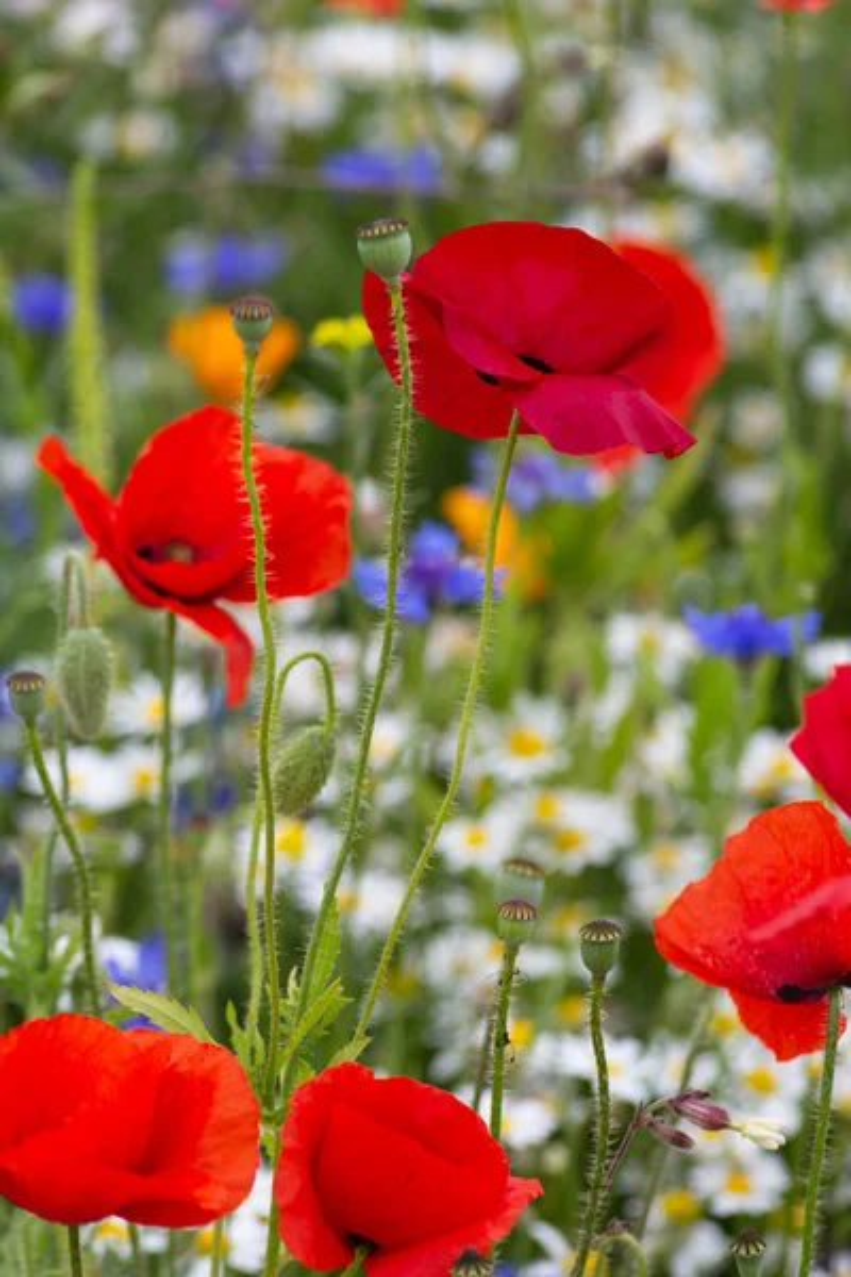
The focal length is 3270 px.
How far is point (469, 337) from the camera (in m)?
0.588
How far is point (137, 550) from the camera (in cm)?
68.4
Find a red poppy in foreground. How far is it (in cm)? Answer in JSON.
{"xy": [530, 337], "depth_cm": 60.2}
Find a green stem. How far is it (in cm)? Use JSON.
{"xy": [379, 675], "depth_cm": 58.8}
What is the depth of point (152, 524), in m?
0.676
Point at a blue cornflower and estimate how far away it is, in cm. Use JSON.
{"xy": [752, 631], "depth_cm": 90.9}
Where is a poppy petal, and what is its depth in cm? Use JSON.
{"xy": [545, 292], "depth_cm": 59.7}
